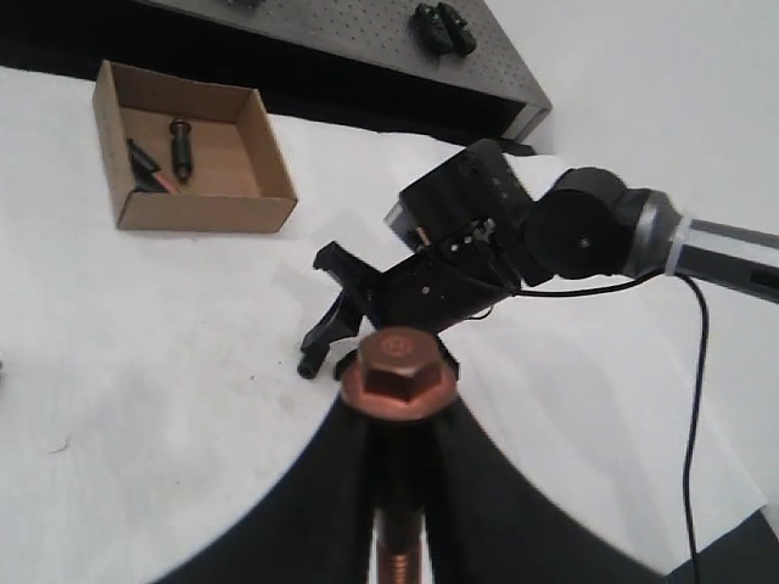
I'm wondering whether the cardboard box is less wide than 36 centimetres. Yes or no? -> Yes
Pick the nearer of the copper bolt at column 398, row 380 and the cardboard box. Tell me briefly. -> The copper bolt, I think.
